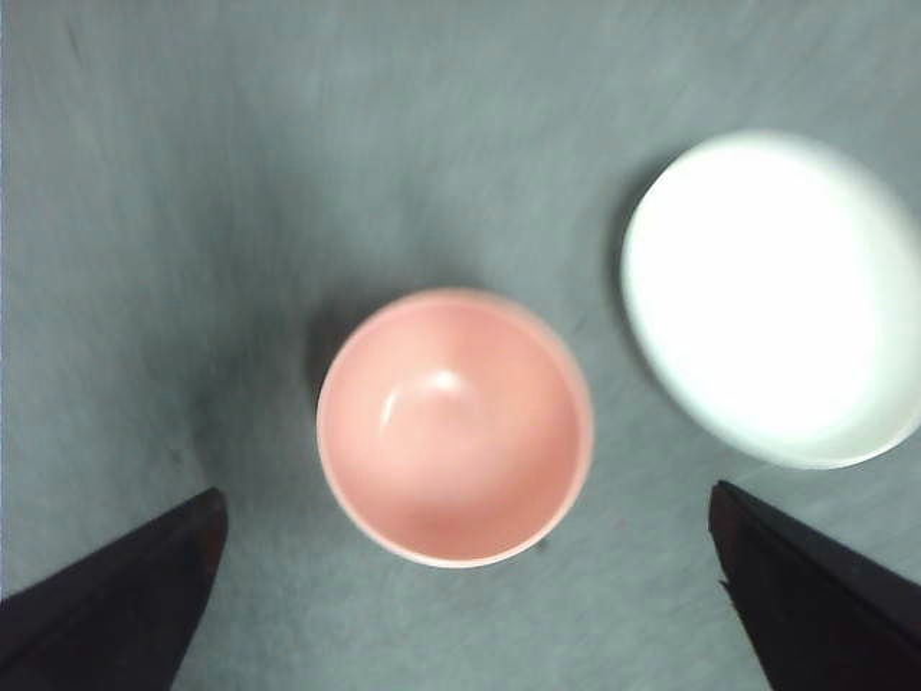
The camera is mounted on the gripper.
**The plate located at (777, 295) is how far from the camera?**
Around 40.1 cm.

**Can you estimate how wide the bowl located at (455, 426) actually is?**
Around 12.3 cm.

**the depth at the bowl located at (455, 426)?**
Around 34.3 cm.

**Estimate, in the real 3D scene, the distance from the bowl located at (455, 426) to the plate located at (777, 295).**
Around 21.7 cm.

